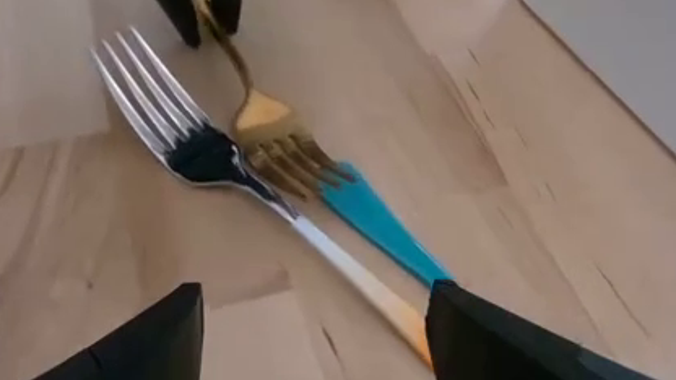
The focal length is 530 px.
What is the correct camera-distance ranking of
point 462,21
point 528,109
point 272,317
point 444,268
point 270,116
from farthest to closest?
point 462,21 → point 528,109 → point 270,116 → point 444,268 → point 272,317

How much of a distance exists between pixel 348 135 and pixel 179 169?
0.218 ft

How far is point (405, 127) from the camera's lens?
0.707ft

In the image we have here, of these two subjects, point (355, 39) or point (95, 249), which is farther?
point (355, 39)

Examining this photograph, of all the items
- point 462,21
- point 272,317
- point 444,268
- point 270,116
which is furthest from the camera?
point 462,21

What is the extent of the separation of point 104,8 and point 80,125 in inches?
2.62

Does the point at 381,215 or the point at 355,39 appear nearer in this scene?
the point at 381,215

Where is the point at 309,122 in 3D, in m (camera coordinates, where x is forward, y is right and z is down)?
(0.208, -0.012, -0.026)

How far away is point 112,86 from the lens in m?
0.20

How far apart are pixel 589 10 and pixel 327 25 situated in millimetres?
112

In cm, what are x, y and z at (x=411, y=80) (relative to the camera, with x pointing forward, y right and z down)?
(23.2, 3.0, -4.6)

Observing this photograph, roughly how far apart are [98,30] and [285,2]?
3.34 inches

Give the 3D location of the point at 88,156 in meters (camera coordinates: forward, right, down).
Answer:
(0.180, -0.089, -0.012)

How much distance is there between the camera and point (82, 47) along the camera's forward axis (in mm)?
208

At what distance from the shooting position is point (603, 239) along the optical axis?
20.2cm

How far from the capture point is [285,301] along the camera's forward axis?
164 mm

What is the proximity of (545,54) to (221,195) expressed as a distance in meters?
0.17

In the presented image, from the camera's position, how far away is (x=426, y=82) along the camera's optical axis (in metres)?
0.23

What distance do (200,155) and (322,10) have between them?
102mm

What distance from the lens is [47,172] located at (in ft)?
0.57

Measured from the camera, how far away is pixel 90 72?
20.2 cm

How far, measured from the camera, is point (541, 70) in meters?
0.25

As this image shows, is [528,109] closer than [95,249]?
No
